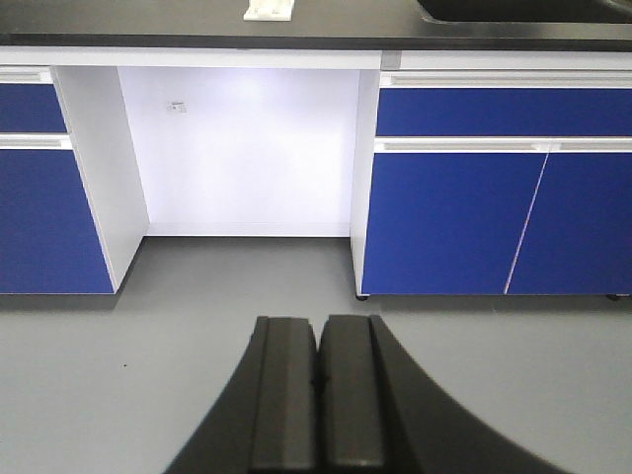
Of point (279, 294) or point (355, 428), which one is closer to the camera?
point (355, 428)

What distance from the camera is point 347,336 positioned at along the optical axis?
0.342 feet

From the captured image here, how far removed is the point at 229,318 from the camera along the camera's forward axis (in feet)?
4.352

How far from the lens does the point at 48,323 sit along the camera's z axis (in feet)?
4.336

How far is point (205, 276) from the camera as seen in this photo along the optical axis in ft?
4.835

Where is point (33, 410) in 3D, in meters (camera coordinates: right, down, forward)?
(-0.638, 0.417, 1.097)

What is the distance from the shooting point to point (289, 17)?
41.12 inches

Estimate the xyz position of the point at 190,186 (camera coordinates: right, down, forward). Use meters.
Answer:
(-0.403, -0.117, 1.532)

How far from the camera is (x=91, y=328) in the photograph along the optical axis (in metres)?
1.306

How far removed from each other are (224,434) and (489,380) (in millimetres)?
1211

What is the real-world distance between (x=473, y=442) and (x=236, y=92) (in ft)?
4.500

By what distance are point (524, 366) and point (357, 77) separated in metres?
0.855

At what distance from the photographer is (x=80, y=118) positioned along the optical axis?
1111 mm

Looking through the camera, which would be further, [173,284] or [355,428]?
[173,284]

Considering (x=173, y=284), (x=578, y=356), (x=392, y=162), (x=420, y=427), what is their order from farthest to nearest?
(x=173, y=284), (x=578, y=356), (x=392, y=162), (x=420, y=427)

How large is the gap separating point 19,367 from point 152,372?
33.1cm

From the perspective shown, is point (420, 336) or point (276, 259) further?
point (276, 259)

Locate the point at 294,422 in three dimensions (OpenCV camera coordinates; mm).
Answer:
(-4, 32, 80)

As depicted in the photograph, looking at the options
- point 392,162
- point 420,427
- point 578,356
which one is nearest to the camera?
point 420,427

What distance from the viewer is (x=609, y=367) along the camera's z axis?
120.3cm

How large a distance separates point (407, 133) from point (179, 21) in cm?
53.4

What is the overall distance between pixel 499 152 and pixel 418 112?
21.5 cm

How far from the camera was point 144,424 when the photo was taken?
3.499 ft
